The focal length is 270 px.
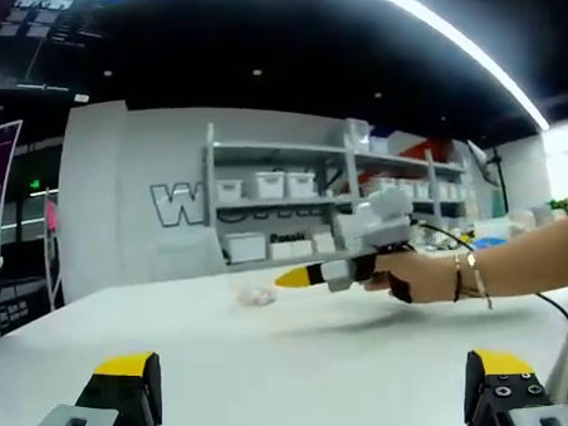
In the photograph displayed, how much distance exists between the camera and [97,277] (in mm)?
2142

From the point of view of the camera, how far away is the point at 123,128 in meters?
2.609

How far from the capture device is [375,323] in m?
0.298

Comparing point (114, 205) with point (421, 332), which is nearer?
point (421, 332)

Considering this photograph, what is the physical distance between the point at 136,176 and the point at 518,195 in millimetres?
6225

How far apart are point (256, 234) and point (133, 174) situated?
157.8 cm

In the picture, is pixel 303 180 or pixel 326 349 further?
pixel 303 180

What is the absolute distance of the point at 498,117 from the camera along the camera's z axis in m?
3.411

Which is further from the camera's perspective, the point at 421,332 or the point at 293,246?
the point at 293,246

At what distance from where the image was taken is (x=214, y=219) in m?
2.309

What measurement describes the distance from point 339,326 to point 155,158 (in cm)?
301.8

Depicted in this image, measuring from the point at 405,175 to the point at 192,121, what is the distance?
10.573ft

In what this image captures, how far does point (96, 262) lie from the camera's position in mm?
2167

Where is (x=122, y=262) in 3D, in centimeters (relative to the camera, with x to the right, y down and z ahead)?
(-164.4, 44.4, 229.6)

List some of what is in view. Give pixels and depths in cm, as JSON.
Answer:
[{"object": "bag", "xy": [255, 295], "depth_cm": 49.0}]

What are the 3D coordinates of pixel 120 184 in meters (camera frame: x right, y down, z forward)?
(-1.832, -0.362, 2.550)

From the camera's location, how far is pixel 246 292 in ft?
1.639

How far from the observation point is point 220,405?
0.504ft
